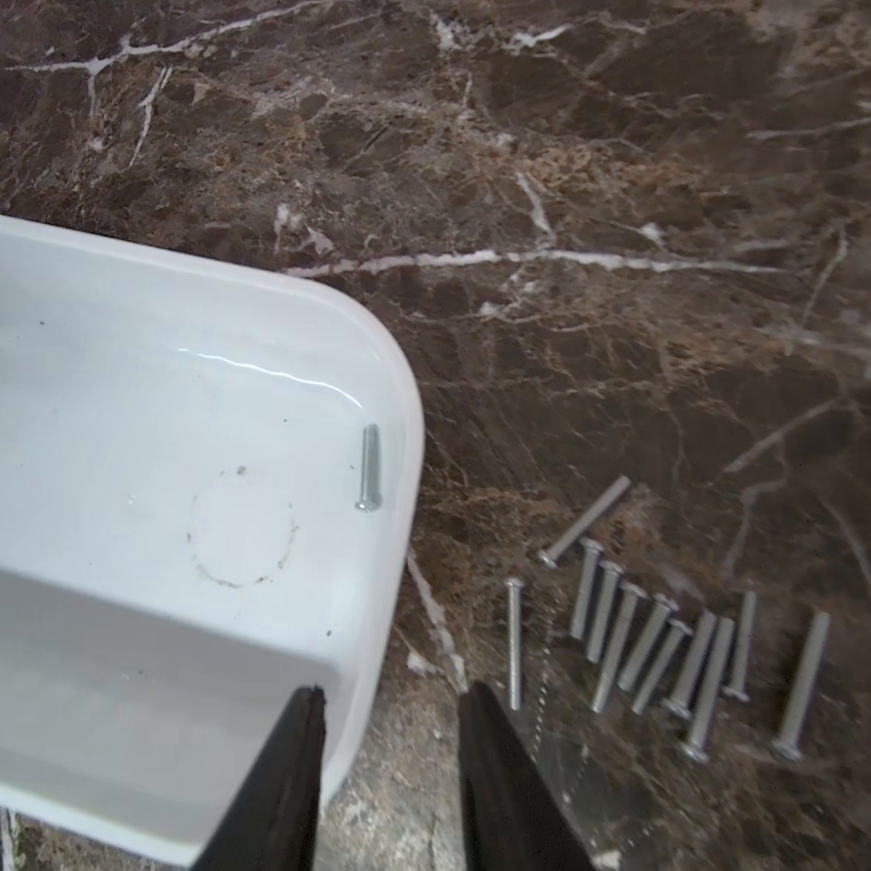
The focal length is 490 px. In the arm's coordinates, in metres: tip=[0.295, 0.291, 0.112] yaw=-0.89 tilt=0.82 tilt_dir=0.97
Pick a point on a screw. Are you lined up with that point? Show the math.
Screw: at (796, 709)
Spot straight below the gripper: (462, 663)
Error right in the image ≈ 0.104 m
Error up in the image ≈ -0.008 m
Image right, in the arm's axes = (cos(yaw), sin(yaw)) = (cos(-0.89), sin(-0.89)) = (0.629, -0.777)
Image up, in the arm's axes = (-sin(yaw), cos(yaw)) = (0.777, 0.629)
Move = error right * image right + error up * image up = 0.104 * (0.629, -0.777) + (-0.008) * (0.777, 0.629) = (0.059, -0.086) m
New position = tip + move = (0.295, 0.291) + (0.059, -0.086) = (0.354, 0.205) m
Length of the move = sqrt(0.059^2 + (-0.086)^2) = 0.104 m
Lined up (within 0.02 m)? 0.104 >= 0.02, so no
